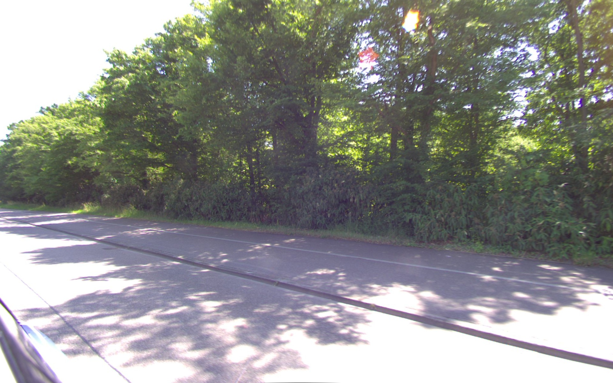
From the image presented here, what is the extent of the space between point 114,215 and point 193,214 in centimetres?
982

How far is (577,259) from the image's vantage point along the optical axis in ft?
21.4

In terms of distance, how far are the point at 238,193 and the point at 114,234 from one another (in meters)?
5.73

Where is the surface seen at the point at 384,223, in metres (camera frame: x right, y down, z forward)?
(2.83, 1.10, 10.83)

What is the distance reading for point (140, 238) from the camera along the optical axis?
1147cm

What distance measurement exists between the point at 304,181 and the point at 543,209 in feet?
25.3

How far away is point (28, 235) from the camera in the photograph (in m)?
13.5

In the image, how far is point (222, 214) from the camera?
1662 centimetres

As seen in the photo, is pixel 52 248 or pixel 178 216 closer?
pixel 52 248

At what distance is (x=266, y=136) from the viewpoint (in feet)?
53.2

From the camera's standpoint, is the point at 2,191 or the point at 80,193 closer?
the point at 80,193

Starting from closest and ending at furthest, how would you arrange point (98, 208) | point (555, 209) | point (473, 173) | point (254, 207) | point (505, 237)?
point (555, 209), point (505, 237), point (473, 173), point (254, 207), point (98, 208)

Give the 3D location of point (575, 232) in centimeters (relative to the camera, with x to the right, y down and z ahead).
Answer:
(636, 96, 739)

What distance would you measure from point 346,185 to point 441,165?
10.6 ft

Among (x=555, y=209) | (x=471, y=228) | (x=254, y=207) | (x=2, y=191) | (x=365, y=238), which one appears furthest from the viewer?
(x=2, y=191)

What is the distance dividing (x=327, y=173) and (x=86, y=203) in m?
34.4

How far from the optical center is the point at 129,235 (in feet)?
41.7

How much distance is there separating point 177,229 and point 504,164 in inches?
507

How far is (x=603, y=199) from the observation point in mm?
7996

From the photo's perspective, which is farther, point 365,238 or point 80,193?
point 80,193

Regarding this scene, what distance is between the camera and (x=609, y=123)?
7.38 meters

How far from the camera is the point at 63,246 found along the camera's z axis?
401 inches

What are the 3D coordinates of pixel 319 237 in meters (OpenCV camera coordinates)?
(0.57, 1.49, 10.39)
